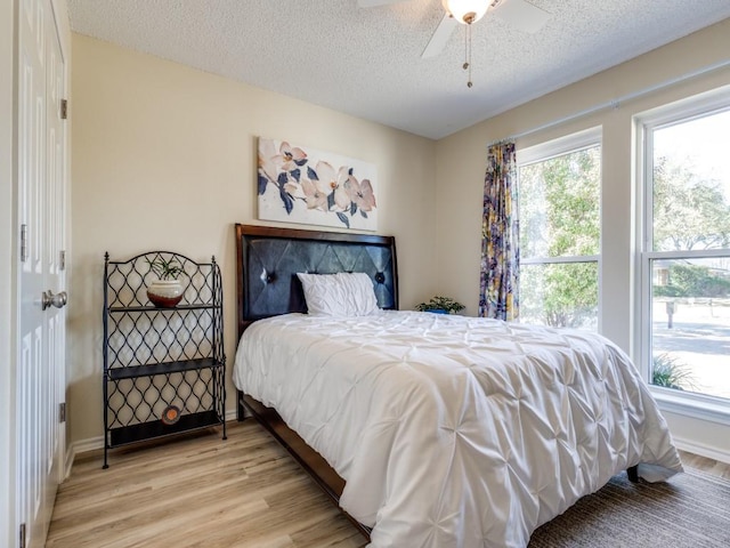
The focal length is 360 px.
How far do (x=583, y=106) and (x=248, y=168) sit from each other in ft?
8.99

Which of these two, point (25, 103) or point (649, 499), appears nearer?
point (25, 103)

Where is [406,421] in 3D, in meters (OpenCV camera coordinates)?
(0.13, 0.47, 1.16)

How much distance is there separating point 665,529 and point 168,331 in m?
2.95

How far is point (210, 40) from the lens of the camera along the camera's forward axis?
95.0 inches

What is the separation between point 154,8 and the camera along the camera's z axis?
7.00 ft

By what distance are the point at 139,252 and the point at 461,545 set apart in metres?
2.50

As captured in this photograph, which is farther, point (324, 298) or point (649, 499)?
point (324, 298)

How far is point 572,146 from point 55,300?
11.8 ft

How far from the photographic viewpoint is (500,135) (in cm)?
352

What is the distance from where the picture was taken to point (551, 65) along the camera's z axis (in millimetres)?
2736

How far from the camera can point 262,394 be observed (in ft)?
7.36

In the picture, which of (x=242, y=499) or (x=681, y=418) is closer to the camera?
(x=242, y=499)

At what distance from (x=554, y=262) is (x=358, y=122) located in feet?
7.45

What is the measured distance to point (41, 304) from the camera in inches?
53.1

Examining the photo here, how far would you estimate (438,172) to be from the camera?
4211 mm

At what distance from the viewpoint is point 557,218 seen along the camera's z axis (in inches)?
125

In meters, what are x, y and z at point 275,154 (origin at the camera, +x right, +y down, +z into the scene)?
(-0.75, -1.00, 3.03)

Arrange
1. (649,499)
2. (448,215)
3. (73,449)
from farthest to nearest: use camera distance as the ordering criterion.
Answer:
(448,215) → (73,449) → (649,499)

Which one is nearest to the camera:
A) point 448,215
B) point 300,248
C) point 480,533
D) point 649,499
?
point 480,533

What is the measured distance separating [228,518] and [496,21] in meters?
3.10

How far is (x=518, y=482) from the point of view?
123cm

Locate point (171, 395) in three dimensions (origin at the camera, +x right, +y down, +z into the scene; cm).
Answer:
(-137, 86, 257)
